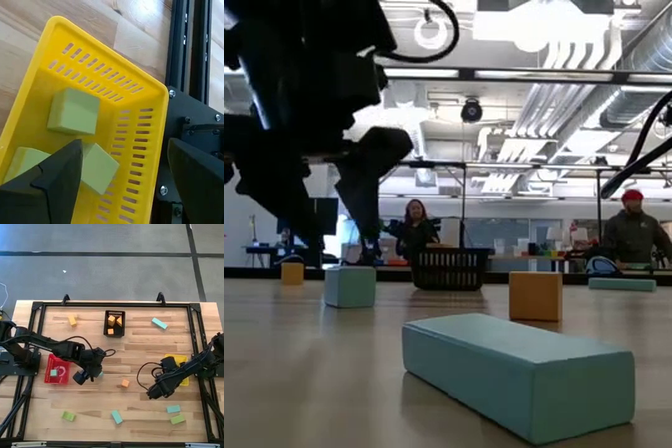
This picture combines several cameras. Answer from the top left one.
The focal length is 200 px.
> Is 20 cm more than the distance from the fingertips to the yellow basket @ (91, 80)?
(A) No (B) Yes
B
